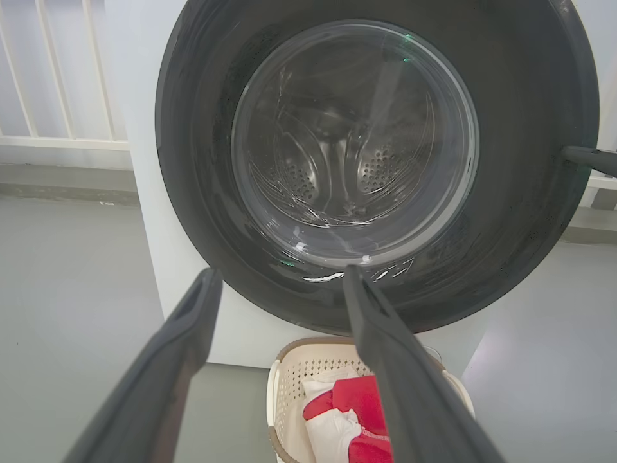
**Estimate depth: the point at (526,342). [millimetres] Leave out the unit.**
812

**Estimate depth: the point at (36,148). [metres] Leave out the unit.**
1.260

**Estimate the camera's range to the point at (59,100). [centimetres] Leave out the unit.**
110.5

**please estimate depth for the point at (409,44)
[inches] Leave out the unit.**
13.8

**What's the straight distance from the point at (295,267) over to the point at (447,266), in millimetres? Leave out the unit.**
213

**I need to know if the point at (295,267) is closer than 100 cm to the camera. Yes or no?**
Yes.

